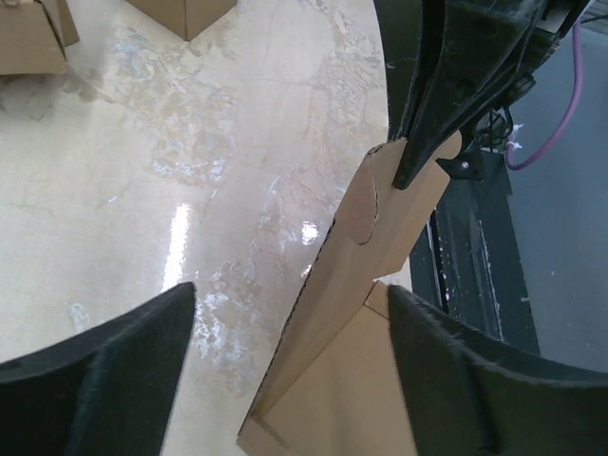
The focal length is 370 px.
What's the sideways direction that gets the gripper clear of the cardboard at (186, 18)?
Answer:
Right.
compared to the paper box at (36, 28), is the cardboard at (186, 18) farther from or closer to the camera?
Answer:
Farther.
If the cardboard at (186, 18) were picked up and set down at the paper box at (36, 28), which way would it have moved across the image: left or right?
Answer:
Left.
